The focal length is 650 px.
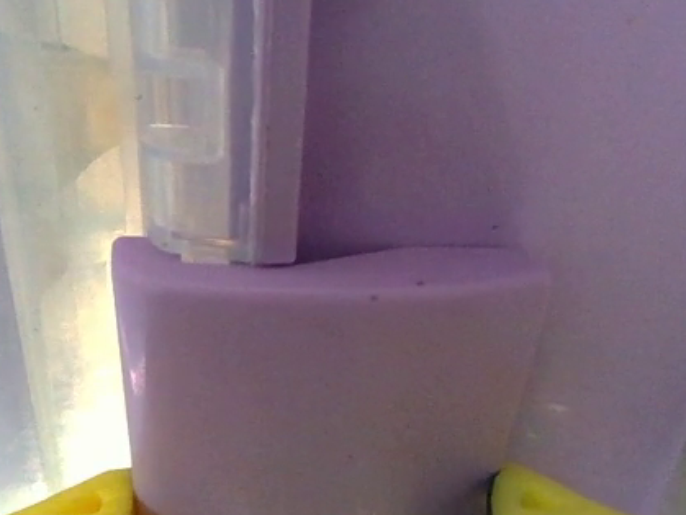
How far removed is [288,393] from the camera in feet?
0.235

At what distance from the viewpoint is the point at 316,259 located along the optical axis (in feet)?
0.250

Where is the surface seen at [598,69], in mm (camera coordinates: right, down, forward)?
(28, -20, 72)

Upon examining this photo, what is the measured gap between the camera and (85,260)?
84 millimetres

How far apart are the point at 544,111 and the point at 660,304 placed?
0.112ft

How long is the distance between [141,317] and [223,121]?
0.022 metres

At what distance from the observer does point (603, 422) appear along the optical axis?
96 millimetres

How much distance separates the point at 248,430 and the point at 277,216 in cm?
2.5

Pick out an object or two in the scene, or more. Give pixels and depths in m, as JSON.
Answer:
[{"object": "purple latch", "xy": [328, 396], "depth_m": 0.073}]

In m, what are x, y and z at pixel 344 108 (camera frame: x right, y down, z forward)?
(0.000, -0.016, 0.070)

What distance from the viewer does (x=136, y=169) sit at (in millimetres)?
77

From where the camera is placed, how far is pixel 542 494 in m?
0.082

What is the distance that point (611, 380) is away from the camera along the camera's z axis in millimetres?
93

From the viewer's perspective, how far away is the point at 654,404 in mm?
98
